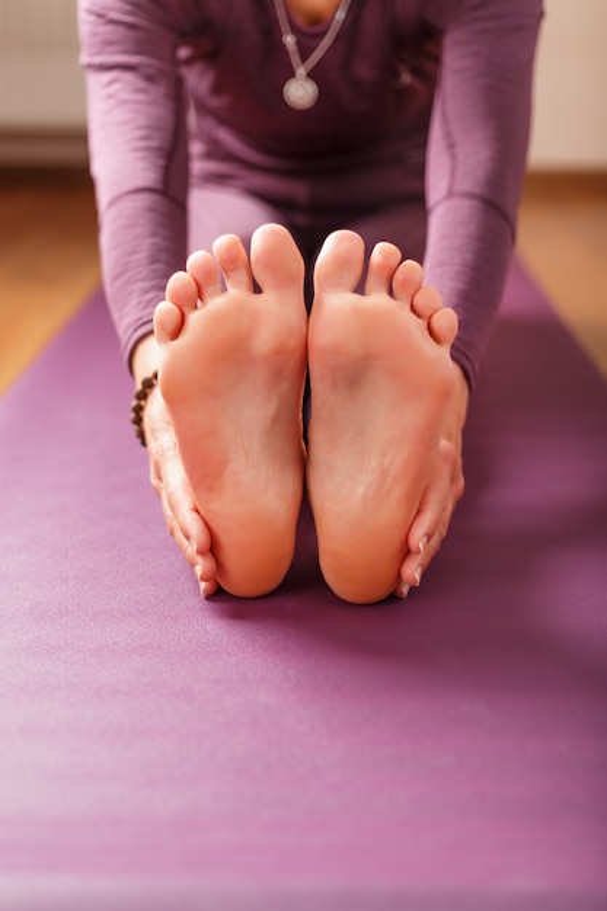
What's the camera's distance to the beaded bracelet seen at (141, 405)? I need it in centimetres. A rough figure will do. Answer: About 128 centimetres.
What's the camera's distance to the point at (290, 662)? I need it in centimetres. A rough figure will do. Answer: About 114 centimetres.
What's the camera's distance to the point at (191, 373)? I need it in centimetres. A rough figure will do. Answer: About 113 centimetres.
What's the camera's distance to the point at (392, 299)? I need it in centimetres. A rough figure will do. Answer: About 114 centimetres.
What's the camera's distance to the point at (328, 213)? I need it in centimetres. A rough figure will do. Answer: About 165 centimetres.
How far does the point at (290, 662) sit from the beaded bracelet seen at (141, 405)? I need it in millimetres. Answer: roughly 237 millimetres
